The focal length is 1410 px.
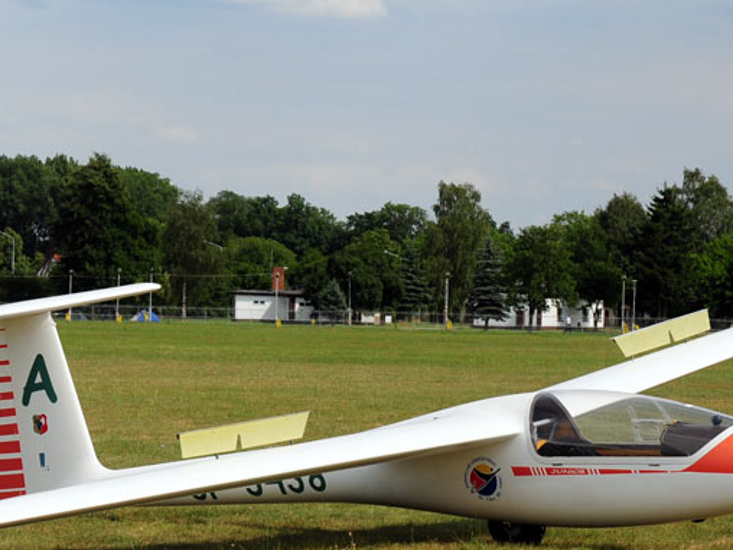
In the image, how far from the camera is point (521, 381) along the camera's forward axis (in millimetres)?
40586

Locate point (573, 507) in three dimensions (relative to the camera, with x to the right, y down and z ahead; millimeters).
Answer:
(1915, 2152, 12998)

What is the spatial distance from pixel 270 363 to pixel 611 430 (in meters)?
35.7

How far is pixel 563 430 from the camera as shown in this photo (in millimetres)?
12991

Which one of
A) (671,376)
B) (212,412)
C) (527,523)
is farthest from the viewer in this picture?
(212,412)

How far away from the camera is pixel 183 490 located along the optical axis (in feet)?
38.2

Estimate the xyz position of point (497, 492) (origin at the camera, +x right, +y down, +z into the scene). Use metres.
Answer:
(1.23, 2.06, 13.22)

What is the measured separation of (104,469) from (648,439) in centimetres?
525

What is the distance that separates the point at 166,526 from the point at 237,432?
211cm

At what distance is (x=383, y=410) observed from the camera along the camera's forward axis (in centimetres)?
2878

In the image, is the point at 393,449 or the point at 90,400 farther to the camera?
the point at 90,400

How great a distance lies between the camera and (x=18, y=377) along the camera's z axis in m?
13.7

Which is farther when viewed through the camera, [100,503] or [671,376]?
[671,376]

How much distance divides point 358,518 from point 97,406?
580 inches

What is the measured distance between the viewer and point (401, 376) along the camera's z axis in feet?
138

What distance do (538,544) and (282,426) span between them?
2.73 meters

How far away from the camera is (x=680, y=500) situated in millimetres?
12695

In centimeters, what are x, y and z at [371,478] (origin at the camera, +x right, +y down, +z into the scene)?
(5, 200, 1373)

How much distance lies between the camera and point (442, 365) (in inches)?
1939

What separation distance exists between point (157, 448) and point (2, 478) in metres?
8.35

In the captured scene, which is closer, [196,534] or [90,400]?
[196,534]

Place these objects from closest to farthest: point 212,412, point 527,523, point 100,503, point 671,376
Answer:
point 100,503
point 527,523
point 671,376
point 212,412

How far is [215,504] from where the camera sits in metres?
15.2
